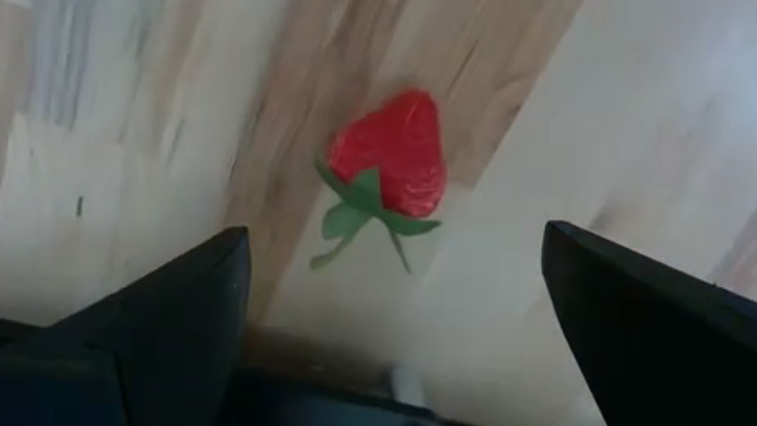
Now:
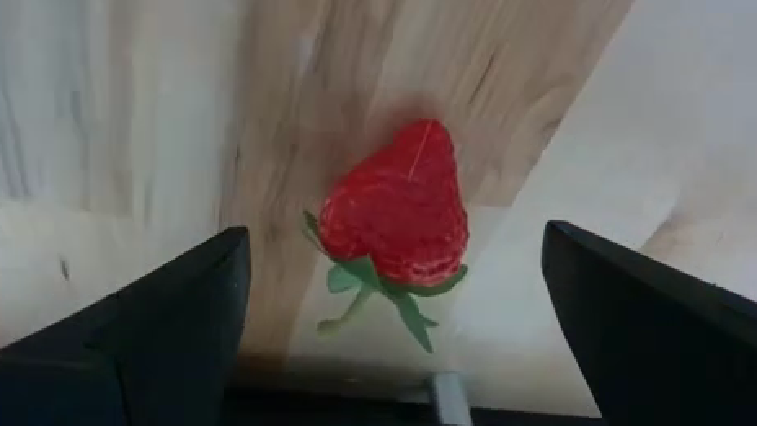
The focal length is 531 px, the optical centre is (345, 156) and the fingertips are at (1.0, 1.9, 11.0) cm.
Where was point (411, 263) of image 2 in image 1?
[405, 185]
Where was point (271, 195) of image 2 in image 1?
[284, 146]
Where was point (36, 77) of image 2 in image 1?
[117, 12]
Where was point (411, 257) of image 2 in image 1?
[403, 182]
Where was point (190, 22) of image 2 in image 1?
out of view
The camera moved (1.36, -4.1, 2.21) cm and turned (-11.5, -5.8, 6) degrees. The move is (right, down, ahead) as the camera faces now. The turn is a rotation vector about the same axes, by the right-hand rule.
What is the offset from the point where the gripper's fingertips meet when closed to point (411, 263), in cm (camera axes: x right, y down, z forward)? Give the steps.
In image 1: (405, 185)
Lens distortion: small
Corrected for the turn = (405, 185) rotated by (11.5, 5.8, -6) degrees = (458, 68)
Parallax in y = 68 - 263 = -195 px
Pixels from centre = 68 - 156 = -88 px
Depth = (focal length · move down - pixels from centre · move ahead) / parallax = (531 · (-4.1) - (-88) · 2.21) / (-195) = (-2177.1 - (-194.48)) / (-195) = -1982.62 / (-195) = 10.2 cm
Right of the camera = (x - centre x) · depth / focal length = (411 - 345) · 10.2 / 531 = 1.3 cm
Down from the camera = (y - centre y) · depth / focal length = (263 - 156) · 10.2 / 531 = 2.1 cm
Offset = (right, down, depth) - fingertips = (1.3, 2.1, 10.2) - (1.0, 1.9, 11.0) = (0.3, 0.2, -0.8) cm
Between the fingers? yes
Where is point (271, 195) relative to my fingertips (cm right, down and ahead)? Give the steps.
In image 1: (284, 146)
Lens distortion: small
Corrected for the turn = (284, 146) rotated by (11.5, 5.8, -6) degrees = (331, 42)
Parallax in y = 42 - 195 = -153 px
Pixels from centre = 42 - 156 = -114 px
Depth = (focal length · move down - pixels from centre · move ahead) / parallax = (531 · (-4.1) - (-114) · 2.21) / (-153) = (-2177.1 - (-251.94)) / (-153) = -1925.16 / (-153) = 12.6 cm
Right of the camera = (x - centre x) · depth / focal length = (271 - 345) · 12.6 / 531 = -1.8 cm
Down from the camera = (y - centre y) · depth / focal length = (195 - 156) · 12.6 / 531 = 0.9 cm
Offset = (right, down, depth) - fingertips = (-1.8, 0.9, 12.6) - (1.0, 1.9, 11.0) = (-2.8, -1.0, 1.6) cm
Between the fingers? no
